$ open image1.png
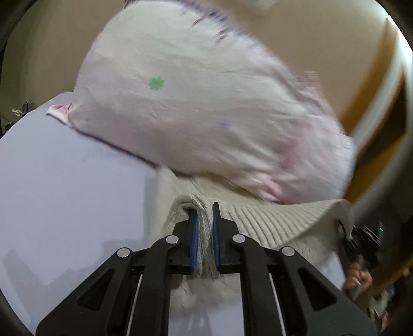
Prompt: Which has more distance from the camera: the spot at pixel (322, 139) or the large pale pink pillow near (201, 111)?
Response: the spot at pixel (322, 139)

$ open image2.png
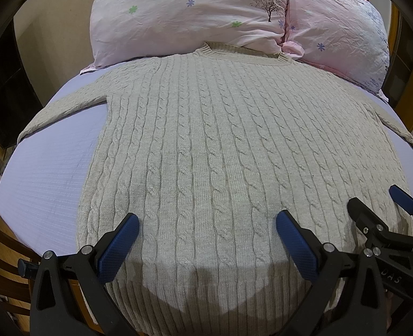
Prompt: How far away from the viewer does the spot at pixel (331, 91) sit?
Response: 20.6 cm

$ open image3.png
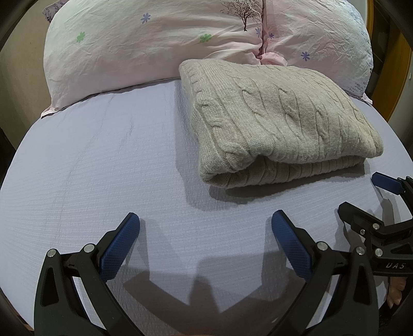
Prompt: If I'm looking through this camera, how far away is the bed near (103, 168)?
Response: 12.5 cm

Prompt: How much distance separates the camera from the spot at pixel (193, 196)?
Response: 11.0 cm

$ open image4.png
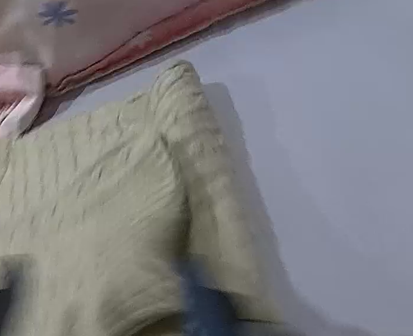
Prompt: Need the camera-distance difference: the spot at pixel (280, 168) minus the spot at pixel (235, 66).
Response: -3.7 cm

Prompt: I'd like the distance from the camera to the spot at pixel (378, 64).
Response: 18.7 cm

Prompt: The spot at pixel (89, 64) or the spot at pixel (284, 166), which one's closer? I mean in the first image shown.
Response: the spot at pixel (89, 64)

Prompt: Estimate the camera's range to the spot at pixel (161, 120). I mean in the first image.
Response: 21.8 cm

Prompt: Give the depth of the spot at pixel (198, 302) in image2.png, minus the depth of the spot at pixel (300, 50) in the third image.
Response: -14.0 cm

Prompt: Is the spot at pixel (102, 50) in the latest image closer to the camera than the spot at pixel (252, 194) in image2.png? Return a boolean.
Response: false

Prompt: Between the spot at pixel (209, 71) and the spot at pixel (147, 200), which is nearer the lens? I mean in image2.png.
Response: the spot at pixel (147, 200)

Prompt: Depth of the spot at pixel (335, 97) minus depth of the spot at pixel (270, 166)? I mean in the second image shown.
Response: 7.0 cm

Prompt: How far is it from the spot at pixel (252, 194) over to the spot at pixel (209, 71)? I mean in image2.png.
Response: 20.1 cm

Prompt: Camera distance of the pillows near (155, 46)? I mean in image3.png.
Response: 18.9 cm

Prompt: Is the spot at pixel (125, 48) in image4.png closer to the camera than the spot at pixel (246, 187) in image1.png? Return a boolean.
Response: true

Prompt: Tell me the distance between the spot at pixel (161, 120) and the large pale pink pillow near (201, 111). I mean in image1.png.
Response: 6.1 cm

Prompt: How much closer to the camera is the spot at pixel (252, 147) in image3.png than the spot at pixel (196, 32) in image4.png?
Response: 16.4 cm

